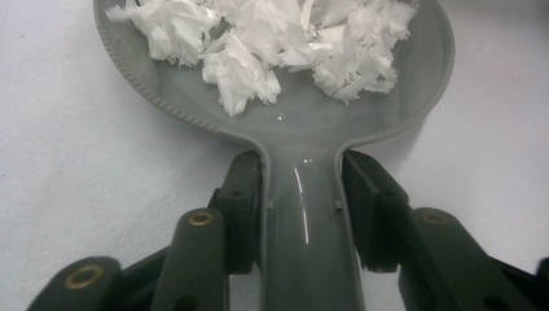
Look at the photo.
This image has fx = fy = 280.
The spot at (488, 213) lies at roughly 14.2 centimeters from the camera.
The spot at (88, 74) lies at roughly 14.2 centimeters from the camera.
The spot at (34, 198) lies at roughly 11.4 centimeters from the camera.
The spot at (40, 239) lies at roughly 10.8 centimeters from the camera.
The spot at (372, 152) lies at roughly 13.8 centimeters from the camera.
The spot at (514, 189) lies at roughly 15.0 centimeters from the camera.
